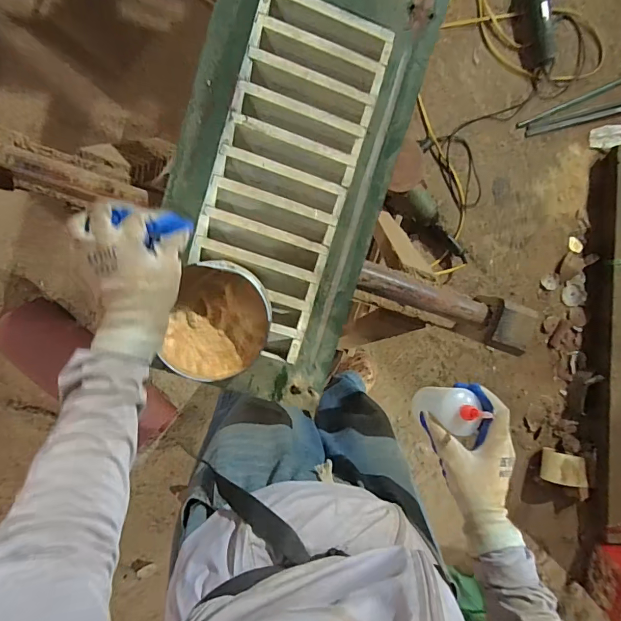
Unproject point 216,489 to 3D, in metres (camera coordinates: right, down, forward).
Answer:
(-0.110, 0.213, 0.484)

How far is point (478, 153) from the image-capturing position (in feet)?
4.22

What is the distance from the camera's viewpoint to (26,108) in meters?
1.20

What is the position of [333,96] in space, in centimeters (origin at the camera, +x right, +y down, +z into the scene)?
(3.2, -28.7, 53.0)

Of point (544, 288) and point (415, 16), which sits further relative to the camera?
point (544, 288)

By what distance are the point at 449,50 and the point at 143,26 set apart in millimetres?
926

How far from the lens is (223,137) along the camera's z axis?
53.0 cm

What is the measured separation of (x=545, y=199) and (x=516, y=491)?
1.10 metres

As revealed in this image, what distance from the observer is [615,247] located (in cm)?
131.7

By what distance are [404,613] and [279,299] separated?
1.289 ft

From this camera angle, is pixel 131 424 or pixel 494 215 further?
pixel 494 215

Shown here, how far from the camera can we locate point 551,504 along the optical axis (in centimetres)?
151.8

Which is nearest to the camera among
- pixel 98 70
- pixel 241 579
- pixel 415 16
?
pixel 241 579

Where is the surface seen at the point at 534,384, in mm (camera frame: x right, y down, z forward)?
(824, 272, 1437)

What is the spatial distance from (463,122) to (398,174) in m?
0.33

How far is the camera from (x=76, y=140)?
119.8cm

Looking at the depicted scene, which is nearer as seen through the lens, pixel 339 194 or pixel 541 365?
pixel 339 194

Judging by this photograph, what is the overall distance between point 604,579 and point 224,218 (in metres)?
1.91

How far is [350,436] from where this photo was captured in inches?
30.85

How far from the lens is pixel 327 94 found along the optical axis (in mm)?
530

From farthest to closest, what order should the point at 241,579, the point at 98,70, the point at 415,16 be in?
the point at 98,70 → the point at 415,16 → the point at 241,579

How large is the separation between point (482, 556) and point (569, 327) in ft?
4.18

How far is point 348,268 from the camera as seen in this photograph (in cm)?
56.6
